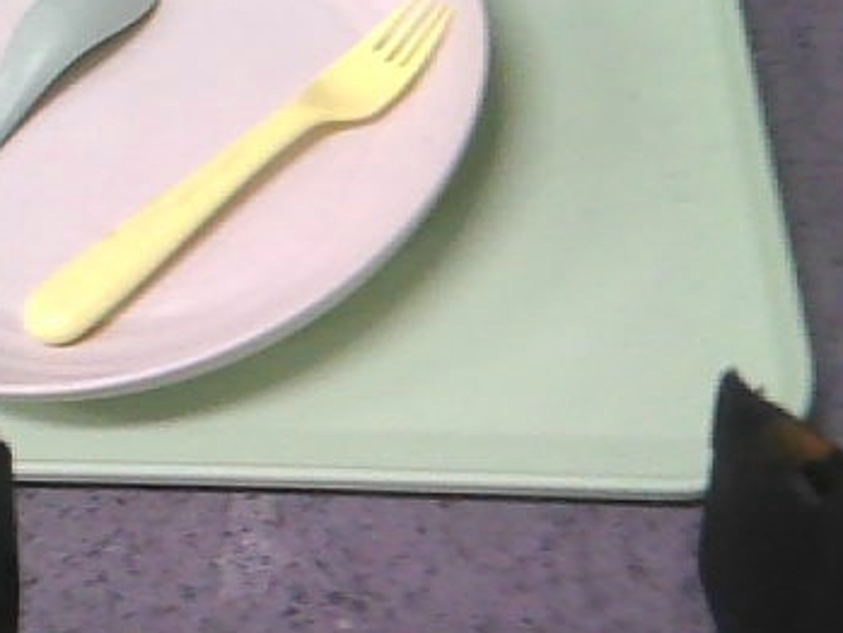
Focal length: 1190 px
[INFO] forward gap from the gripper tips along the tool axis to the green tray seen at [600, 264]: 0.195 m
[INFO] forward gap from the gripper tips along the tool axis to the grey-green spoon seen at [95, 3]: 0.306 m
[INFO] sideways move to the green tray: 0.070 m to the right
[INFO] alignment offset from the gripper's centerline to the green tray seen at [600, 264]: 0.070 m to the right, then 0.065 m down
